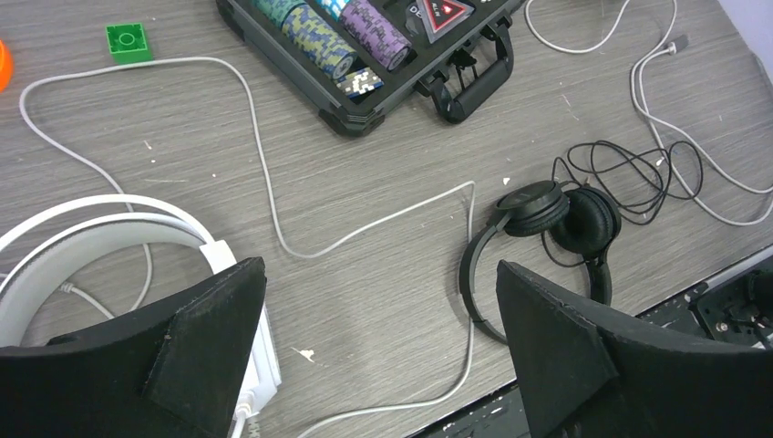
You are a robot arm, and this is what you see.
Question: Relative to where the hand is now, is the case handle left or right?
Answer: Right.

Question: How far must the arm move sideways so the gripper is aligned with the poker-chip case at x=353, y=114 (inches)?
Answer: Left 1.1 in.

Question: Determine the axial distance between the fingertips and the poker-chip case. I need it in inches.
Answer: 9.1 in.

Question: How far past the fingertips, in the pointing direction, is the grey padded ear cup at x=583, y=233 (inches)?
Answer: 6.3 in.

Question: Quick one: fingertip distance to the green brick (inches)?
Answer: 15.3 in.

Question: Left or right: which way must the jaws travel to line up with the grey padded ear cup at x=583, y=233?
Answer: Right.

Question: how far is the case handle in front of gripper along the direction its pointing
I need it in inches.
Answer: 11.2 in.

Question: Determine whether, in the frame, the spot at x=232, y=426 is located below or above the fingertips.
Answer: Below.

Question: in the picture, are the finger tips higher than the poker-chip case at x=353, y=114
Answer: No.

